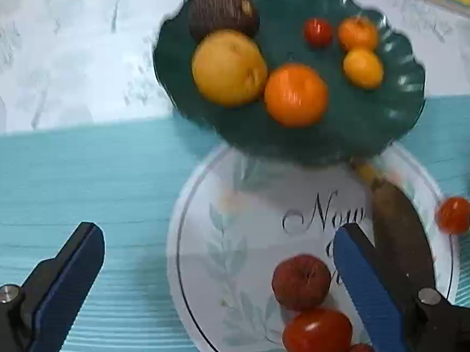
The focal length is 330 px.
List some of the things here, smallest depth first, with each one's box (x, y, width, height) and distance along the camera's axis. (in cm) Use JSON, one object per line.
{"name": "brown lychee", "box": [272, 254, 59, 57], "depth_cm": 15.6}
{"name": "orange tangerine", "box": [264, 63, 64, 64], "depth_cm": 21.6}
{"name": "yellow pear", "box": [192, 30, 76, 77], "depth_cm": 21.9}
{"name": "cherry tomato", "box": [304, 18, 29, 31], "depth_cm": 27.6}

